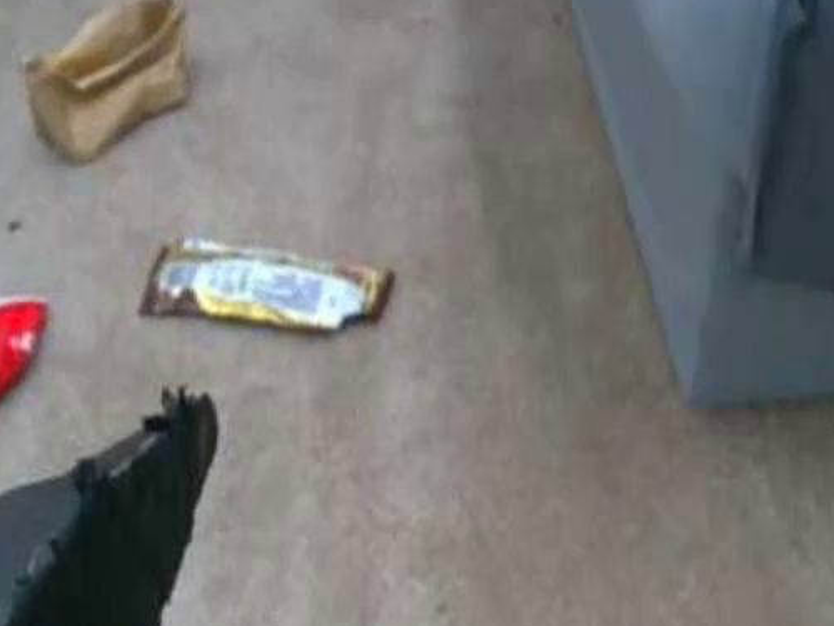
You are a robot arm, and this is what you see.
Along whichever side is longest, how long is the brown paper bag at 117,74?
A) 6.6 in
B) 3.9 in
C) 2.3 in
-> A
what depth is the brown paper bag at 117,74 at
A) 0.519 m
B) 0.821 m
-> B
